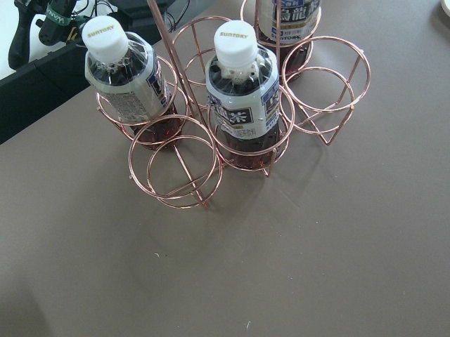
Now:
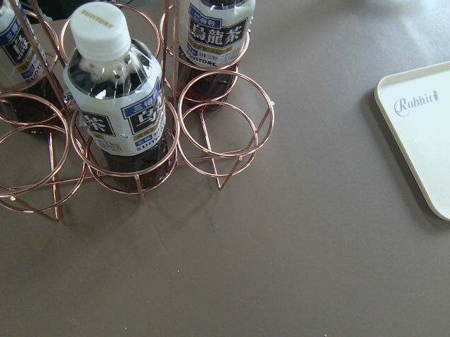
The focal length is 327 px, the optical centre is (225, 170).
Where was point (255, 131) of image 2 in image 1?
[347, 82]
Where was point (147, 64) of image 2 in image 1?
[267, 56]
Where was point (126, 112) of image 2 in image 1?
[264, 99]
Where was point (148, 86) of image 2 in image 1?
[274, 73]
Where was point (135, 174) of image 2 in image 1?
[272, 148]
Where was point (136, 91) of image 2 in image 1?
[267, 80]
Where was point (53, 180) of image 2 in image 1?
[191, 180]
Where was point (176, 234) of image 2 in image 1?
[303, 193]
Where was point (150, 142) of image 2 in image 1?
[274, 119]
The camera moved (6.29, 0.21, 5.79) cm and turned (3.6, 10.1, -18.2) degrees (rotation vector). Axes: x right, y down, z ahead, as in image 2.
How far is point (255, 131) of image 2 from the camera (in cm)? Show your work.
Same point in image 1: (347, 82)
Lens distortion: small
Without the rotation = (347, 82) rotated by (-3.6, -10.1, 18.2) degrees = (301, 138)
Parallax in x = 301 − 255 = 46 px
Pixels from centre = 301 − 225 = 76 px
Depth = (focal length × move right − pixels from centre × move ahead) ÷ parallax = (327 × 6.29 − 76 × 5.79) ÷ 46 = (2056.83 − 440.04) ÷ 46 = 1616.79 ÷ 46 = 35.1 cm
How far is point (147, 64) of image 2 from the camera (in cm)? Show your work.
Same point in image 1: (267, 56)
Lens distortion: small
Without the rotation = (267, 56) rotated by (-3.6, -10.1, 18.2) degrees = (239, 89)
Parallax in x = 239 − 147 = 92 px
Pixels from centre = 239 − 225 = 14 px
Depth = (focal length × move right − pixels from centre × move ahead) ÷ parallax = (327 × 6.29 − 14 × 5.79) ÷ 92 = (2056.83 − 81.06) ÷ 92 = 1975.77 ÷ 92 = 21.5 cm
